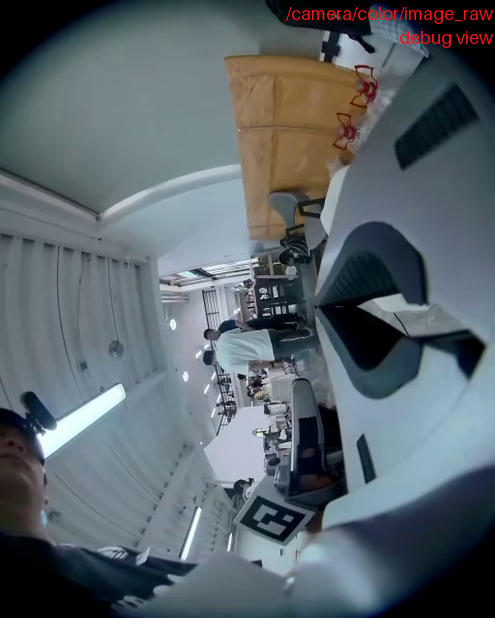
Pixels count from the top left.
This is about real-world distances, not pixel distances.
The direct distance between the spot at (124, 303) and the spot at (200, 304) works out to 368 centimeters.
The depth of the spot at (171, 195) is 100 centimeters.
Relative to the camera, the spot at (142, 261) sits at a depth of 206 centimeters.
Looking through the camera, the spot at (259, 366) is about 156 centimeters away.
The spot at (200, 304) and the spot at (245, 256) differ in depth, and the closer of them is the spot at (245, 256).
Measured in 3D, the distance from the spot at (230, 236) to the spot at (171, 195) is 110 centimeters.
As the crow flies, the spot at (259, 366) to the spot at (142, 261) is 237 centimeters.
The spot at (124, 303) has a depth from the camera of 179 centimeters.
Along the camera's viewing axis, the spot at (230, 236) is 201 centimeters out.
